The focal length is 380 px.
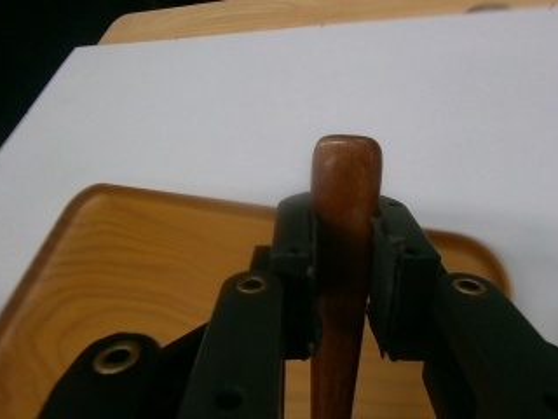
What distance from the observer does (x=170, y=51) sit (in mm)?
483

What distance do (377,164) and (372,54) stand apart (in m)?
0.30

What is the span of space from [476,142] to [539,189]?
0.05m

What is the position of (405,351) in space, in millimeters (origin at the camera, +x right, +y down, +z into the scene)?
(26, 29, 76)

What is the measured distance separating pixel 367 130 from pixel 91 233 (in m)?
0.27

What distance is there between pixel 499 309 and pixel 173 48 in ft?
1.65

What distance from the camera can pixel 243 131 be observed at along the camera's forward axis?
35.9cm

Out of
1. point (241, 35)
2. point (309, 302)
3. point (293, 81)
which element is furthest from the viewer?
point (241, 35)

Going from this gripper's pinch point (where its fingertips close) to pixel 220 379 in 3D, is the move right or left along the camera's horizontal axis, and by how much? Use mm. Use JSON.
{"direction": "left", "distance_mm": 23}

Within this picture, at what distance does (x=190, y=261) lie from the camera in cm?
30.3

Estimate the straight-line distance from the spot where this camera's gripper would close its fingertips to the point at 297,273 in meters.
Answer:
0.04

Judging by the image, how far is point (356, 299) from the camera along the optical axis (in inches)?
3.59

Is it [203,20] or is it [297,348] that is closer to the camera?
[297,348]

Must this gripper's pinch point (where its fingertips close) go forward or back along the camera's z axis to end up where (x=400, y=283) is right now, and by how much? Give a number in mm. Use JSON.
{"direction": "back", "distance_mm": 40}

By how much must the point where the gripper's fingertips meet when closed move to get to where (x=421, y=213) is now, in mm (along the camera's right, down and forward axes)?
(82, -3, 142)

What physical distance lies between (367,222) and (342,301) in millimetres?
20

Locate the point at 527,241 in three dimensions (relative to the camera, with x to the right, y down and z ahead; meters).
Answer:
(0.150, 0.019, 0.219)

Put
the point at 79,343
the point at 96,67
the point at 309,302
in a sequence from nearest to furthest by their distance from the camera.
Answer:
the point at 309,302 < the point at 79,343 < the point at 96,67

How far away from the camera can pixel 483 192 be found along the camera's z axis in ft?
0.80

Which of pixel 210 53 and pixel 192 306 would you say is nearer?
pixel 192 306

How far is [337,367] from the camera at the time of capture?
0.10m

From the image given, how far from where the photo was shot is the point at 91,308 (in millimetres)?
318

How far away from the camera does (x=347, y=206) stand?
8.5 centimetres

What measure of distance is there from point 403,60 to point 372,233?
0.29 meters

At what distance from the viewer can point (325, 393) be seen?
0.335 feet

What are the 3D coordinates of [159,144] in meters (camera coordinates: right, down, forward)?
(-0.122, -0.067, 0.397)
